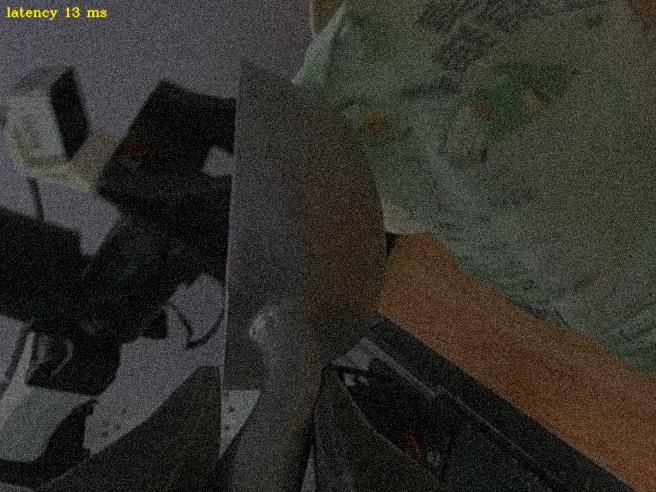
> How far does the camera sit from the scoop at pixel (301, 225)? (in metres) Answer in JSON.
{"estimate_m": 0.149}
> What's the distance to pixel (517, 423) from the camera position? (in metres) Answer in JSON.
{"estimate_m": 0.537}
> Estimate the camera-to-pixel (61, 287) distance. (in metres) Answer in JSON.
{"estimate_m": 0.399}
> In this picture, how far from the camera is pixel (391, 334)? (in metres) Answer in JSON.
{"estimate_m": 0.776}
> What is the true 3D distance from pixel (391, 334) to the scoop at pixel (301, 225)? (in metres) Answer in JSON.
{"estimate_m": 0.641}
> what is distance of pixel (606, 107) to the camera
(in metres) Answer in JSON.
{"estimate_m": 0.216}
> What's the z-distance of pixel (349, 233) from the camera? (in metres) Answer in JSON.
{"estimate_m": 0.155}
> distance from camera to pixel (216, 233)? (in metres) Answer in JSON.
{"estimate_m": 0.352}
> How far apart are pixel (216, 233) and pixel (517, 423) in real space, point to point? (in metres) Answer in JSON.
{"estimate_m": 0.317}
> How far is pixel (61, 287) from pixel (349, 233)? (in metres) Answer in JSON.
{"estimate_m": 0.296}
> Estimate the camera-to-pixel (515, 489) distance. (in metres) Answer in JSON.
{"estimate_m": 0.518}
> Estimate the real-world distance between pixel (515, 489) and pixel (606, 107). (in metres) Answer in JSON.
{"estimate_m": 0.386}
